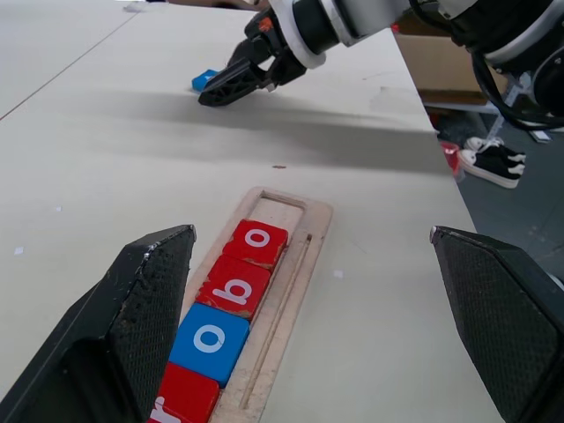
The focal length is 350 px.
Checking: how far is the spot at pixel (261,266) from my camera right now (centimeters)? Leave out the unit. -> 18.6
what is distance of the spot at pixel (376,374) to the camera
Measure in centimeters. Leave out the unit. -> 15.5
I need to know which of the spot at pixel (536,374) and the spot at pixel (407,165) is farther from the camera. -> spot at pixel (407,165)
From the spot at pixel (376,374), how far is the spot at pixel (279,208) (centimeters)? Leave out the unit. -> 11.2
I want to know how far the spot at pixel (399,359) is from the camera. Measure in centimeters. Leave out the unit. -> 16.1
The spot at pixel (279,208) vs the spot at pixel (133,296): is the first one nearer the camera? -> no
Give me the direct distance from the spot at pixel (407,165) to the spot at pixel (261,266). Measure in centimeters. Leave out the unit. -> 15.5
